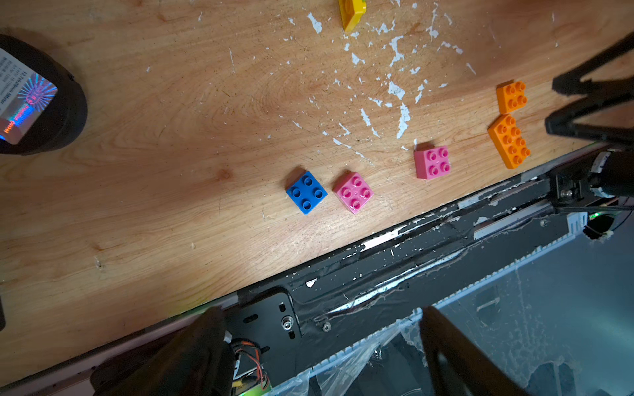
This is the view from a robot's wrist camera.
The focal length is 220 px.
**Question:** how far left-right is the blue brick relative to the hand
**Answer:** Left: 1.4 cm

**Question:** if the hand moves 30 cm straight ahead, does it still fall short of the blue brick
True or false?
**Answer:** False

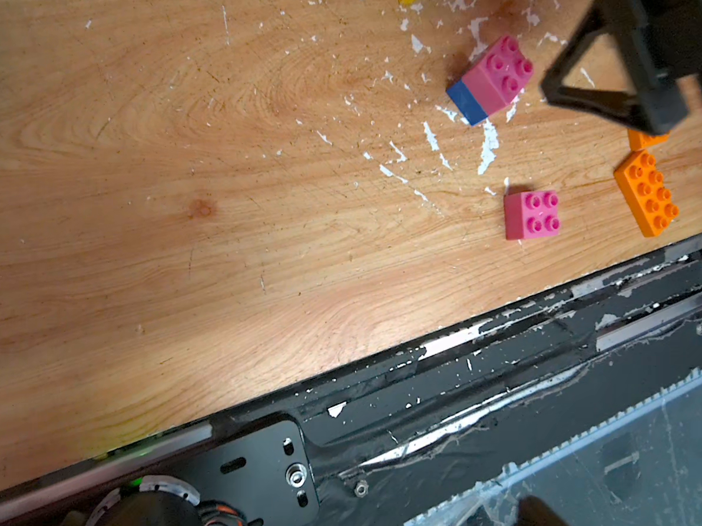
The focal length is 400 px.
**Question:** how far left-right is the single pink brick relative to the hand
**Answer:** Right: 14.1 cm

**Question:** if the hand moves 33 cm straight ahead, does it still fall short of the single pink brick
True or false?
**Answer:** False

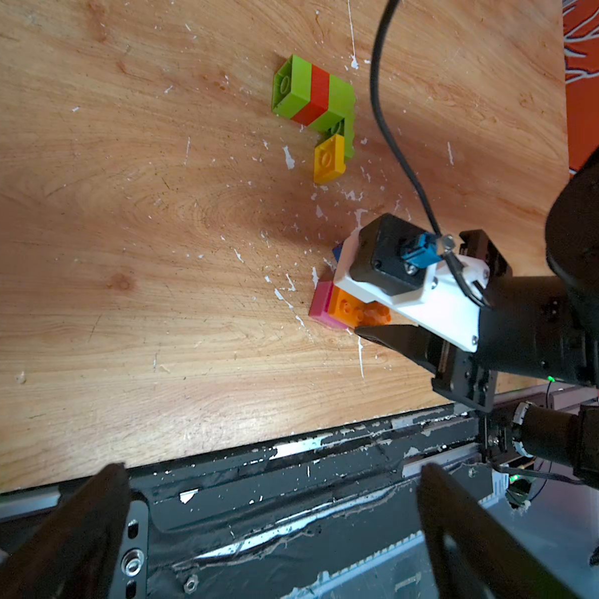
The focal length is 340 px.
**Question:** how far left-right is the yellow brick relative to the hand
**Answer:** Right: 5.3 cm

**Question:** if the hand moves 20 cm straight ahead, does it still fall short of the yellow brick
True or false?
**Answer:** True

